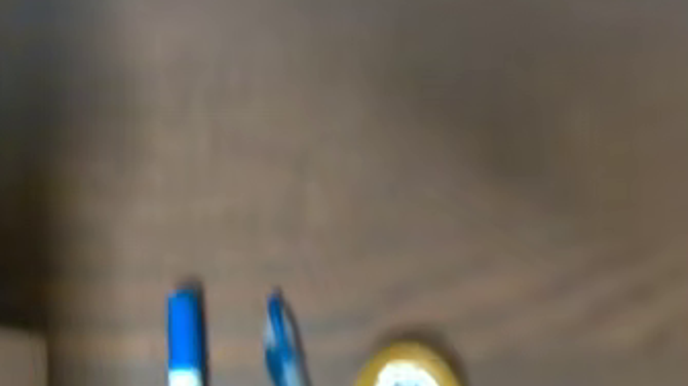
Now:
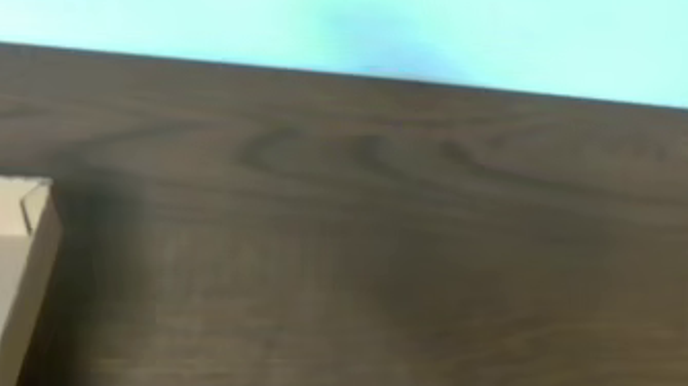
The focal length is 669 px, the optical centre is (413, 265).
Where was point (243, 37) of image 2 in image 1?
out of view
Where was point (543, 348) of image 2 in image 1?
[674, 156]
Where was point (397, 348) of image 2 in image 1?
[474, 165]
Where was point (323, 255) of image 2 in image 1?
[366, 40]
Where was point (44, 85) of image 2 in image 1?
out of view
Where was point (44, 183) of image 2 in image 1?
out of view
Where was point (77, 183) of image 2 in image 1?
out of view
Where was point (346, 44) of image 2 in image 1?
out of view
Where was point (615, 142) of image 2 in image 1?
out of view
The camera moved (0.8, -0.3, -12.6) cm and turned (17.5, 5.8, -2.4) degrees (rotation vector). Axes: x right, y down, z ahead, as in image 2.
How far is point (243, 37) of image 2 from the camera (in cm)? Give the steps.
In image 1: out of view, so can't triangulate
Depth ≈ 54.8 cm
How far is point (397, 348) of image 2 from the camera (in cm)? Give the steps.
In image 1: (474, 165)
Lens distortion: small
Without the rotation = (474, 165) rotated by (-17.5, -5.8, 2.4) degrees = (405, 372)
Shift in y = 372 − 348 = 24 px
Pixels from centre = 372 − 265 = 107 px
Depth = (focal length × move down − pixels from centre × move ahead) / shift = (669 × (-0.3) − 107 × (-12.6)) / 24 = (-200.7 − (-1348.2)) / 24 = 1147.5 / 24 = 47.8 cm
